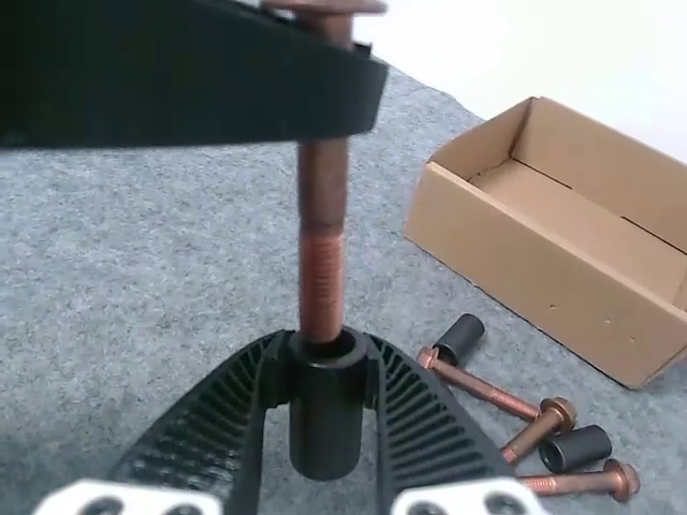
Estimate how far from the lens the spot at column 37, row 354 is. About 25.5 centimetres from the camera.
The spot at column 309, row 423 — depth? Maybe 12.3 centimetres.
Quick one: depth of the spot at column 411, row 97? Maybe 53.3 centimetres.
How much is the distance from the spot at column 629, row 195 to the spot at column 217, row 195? ~35.1 centimetres
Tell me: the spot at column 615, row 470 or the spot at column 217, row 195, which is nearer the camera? The spot at column 615, row 470 is nearer the lens.
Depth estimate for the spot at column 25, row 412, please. The spot at column 25, row 412 sits about 23.4 centimetres away.
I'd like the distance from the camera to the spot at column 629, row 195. Around 42.7 centimetres.
